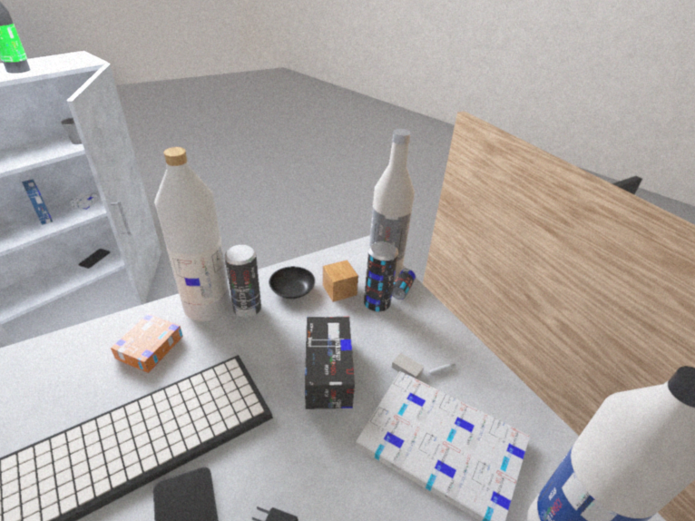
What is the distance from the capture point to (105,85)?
5.357 feet

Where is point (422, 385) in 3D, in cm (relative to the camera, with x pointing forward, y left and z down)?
(69.5, -11.9, 19.8)

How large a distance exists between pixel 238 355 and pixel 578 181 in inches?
25.79

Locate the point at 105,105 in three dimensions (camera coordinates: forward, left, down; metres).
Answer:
(1.624, 0.897, -0.574)

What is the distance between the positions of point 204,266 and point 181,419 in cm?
24.0

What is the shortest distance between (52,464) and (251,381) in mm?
273

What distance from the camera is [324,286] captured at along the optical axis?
0.879 m

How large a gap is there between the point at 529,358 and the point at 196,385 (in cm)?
71.7

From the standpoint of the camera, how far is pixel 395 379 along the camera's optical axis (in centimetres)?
70.1

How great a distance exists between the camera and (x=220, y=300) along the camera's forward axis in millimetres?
791

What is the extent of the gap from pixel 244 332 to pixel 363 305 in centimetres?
22.9

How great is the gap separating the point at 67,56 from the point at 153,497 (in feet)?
5.984

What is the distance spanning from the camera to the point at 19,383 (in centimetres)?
68.2

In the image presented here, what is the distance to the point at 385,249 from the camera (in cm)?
77.2

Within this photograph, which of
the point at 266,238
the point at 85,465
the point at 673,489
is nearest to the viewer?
the point at 673,489

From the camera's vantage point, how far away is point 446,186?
42.12 inches

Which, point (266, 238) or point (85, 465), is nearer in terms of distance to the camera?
point (85, 465)

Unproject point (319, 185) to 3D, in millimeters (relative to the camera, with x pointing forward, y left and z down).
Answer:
(2868, 181, -489)

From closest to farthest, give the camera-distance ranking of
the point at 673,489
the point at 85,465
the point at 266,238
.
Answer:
the point at 673,489 < the point at 85,465 < the point at 266,238

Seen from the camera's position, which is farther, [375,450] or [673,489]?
[375,450]

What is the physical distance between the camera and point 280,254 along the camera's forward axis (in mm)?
2283

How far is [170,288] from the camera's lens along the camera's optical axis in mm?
2048

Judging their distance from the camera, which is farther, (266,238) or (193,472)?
(266,238)
